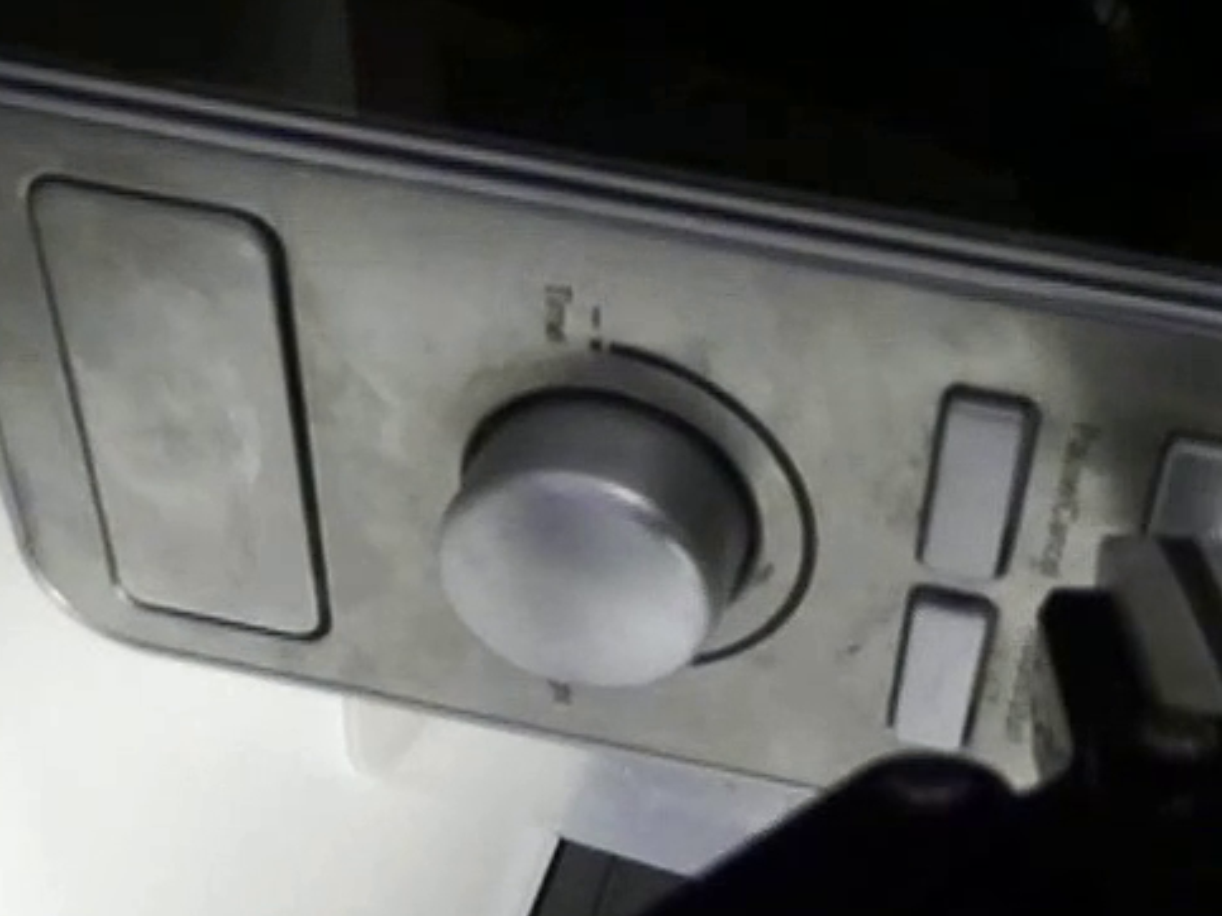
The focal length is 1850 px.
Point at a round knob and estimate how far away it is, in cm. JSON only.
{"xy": [603, 514], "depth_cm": 18.5}
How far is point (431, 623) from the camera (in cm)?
21.5
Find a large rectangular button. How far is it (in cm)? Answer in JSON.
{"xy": [165, 269], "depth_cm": 19.0}
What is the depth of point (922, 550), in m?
0.19
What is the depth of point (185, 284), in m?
0.19
